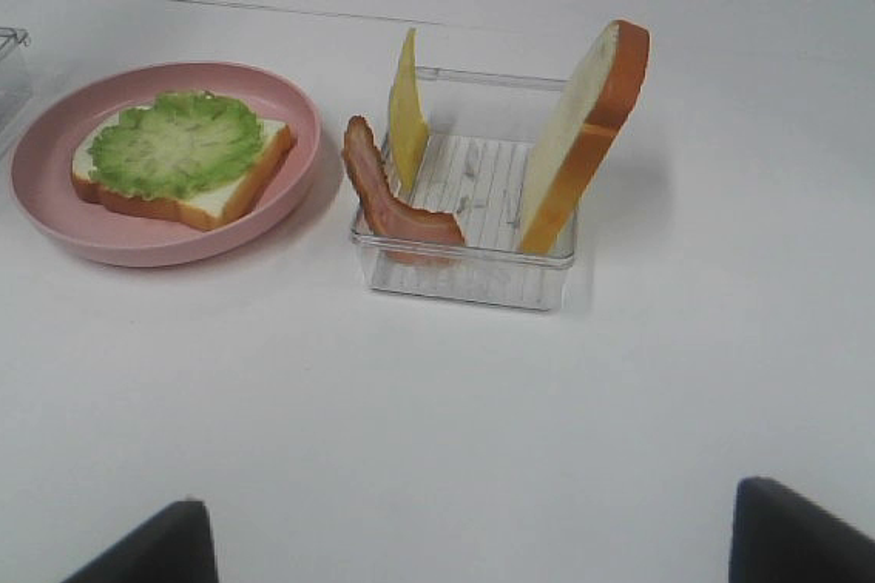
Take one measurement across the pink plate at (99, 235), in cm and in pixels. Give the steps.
Actual span ≈ 19.7 cm
Opposite edges: (14, 190), (320, 139)
Span in the image = √((320 - 14)² + (190 - 139)²) = 310 px
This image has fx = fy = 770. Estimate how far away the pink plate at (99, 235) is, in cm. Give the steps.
Depth = focal length · actual span / span in the image = 770 · 19.7 / 310 = 48.9 cm
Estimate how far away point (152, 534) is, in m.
0.103
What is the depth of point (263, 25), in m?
0.688
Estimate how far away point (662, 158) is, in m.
0.574
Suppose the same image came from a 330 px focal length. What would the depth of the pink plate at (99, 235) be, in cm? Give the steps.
Depth = focal length · actual span / span in the image = 330 · 19.7 / 310 = 21.0 cm
